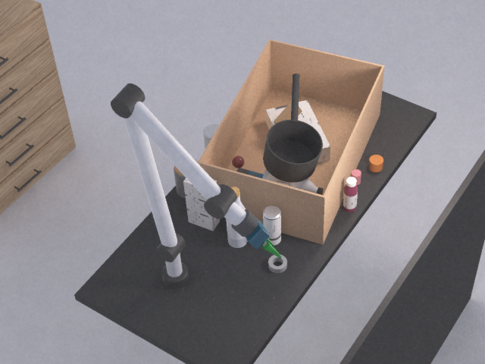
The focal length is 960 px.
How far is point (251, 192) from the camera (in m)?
2.857
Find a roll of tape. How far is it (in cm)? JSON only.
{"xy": [275, 268], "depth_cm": 283.1}
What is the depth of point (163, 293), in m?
2.808
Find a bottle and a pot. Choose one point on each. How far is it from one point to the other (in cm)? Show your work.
Bottle: pixel (350, 195), depth ≈ 292.5 cm
Pot: pixel (292, 145), depth ≈ 296.3 cm
Offset across the image ≈ 23.3 cm
Depth offset = 296.3 − 292.5 = 3.8 cm
Straight-line distance = √(offset across the image² + depth offset²) = √(23.3² + 3.8²) = 23.6 cm
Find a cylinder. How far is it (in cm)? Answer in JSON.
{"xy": [376, 163], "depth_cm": 307.0}
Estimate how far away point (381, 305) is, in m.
2.624
